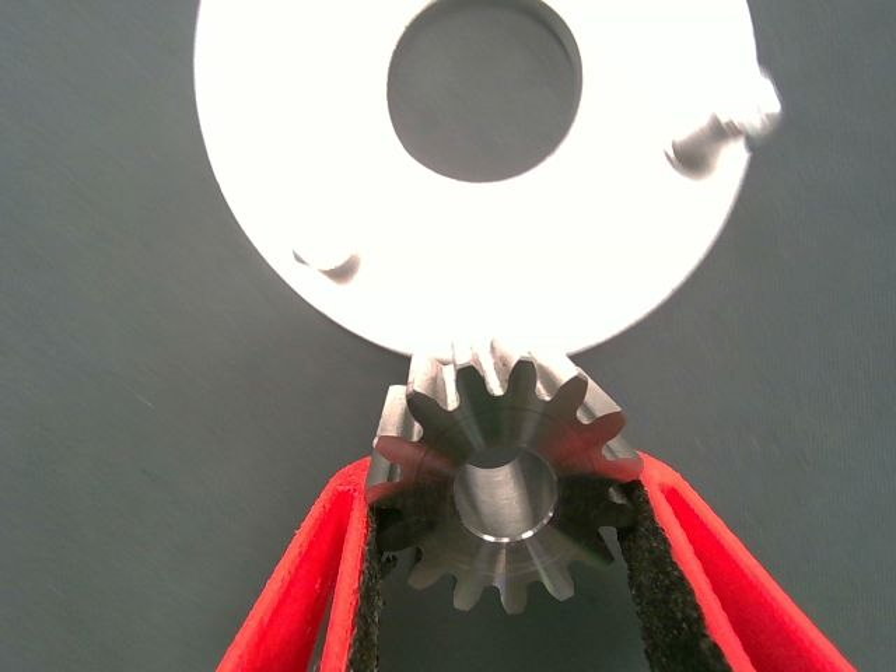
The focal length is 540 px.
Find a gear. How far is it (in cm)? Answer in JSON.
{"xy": [500, 483], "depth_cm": 9.0}
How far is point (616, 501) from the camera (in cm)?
8.1
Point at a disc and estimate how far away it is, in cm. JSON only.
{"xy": [335, 182], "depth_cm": 13.4}
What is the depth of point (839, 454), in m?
0.15
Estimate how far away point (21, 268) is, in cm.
13.4
